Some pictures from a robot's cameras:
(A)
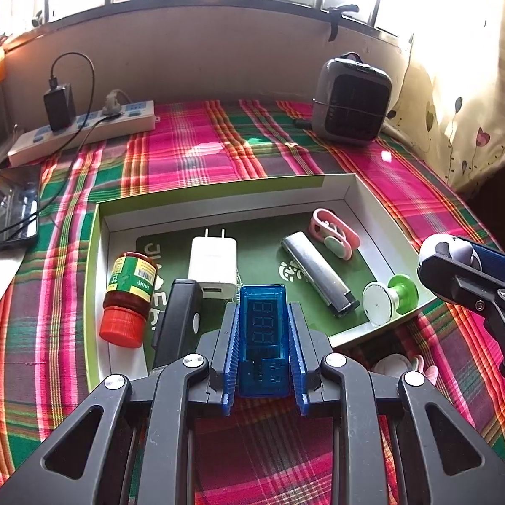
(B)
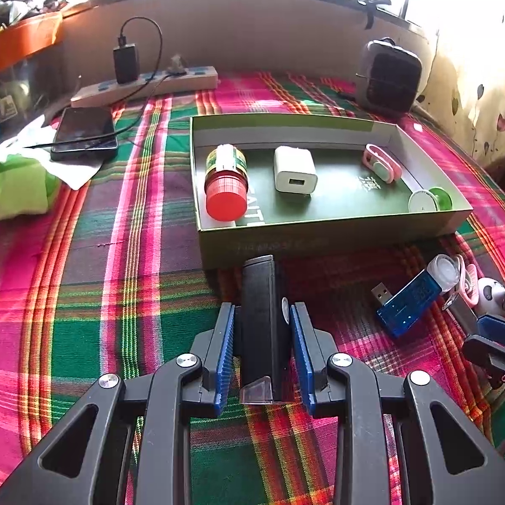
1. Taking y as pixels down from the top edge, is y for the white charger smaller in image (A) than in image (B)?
No.
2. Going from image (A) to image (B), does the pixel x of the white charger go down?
No.
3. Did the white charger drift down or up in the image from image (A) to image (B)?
Up.
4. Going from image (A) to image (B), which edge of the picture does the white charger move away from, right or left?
Left.
